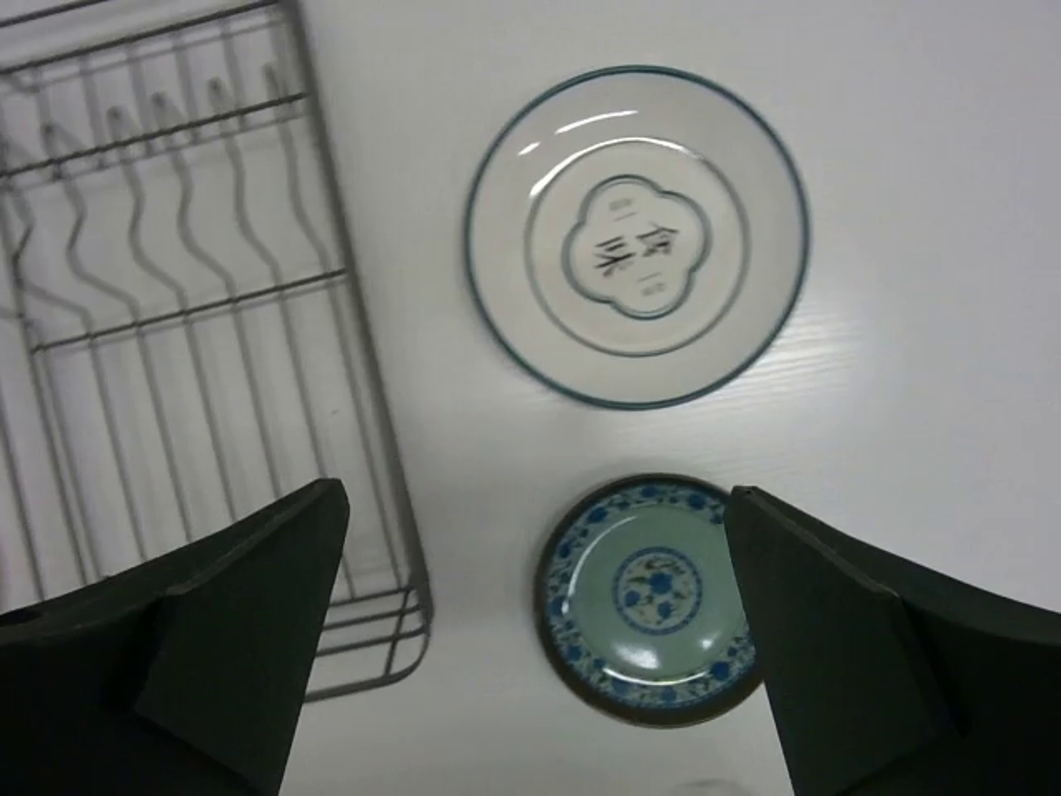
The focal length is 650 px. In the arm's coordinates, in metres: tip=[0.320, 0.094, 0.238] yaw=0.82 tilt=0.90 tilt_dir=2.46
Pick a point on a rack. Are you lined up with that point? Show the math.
Rack: pixel (189, 368)
Where the gripper would land if it went straight down: (569, 458)
Offset right in the picture ≈ -0.236 m
Offset up in the picture ≈ 0.057 m
Picture right, in the arm's axes = (cos(yaw), sin(yaw)) = (cos(0.82), sin(0.82)) = (0.682, 0.731)
Picture up, in the arm's axes = (-sin(yaw), cos(yaw)) = (-0.731, 0.682)
Move = offset right × picture right + offset up × picture up = -0.236 × (0.682, 0.731) + 0.057 × (-0.731, 0.682) = (-0.203, -0.134) m
New position = tip + move = (0.320, 0.094) + (-0.203, -0.134) = (0.117, -0.040) m
Length of the move = √((-0.203)² + (-0.134)²) = 0.243 m
Lined up (within 0.02 m)? 0.243 ≥ 0.02, so no
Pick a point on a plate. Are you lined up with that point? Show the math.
Plate: pixel (635, 216)
Where the gripper would land if it went straight down: (569, 458)
Offset right in the picture ≈ 0.042 m
Offset up in the picture ≈ 0.146 m
Picture right, in the arm's axes = (cos(yaw), sin(yaw)) = (cos(0.82), sin(0.82)) = (0.682, 0.731)
Picture up, in the arm's axes = (-sin(yaw), cos(yaw)) = (-0.731, 0.682)
Move = offset right × picture right + offset up × picture up = 0.042 × (0.682, 0.731) + 0.146 × (-0.731, 0.682) = (-0.078, 0.130) m
New position = tip + move = (0.320, 0.094) + (-0.078, 0.130) = (0.242, 0.224) m
Length of the move = √((-0.078)² + 0.130²) = 0.152 m
Lined up (within 0.02 m)? 0.152 ≥ 0.02, so no
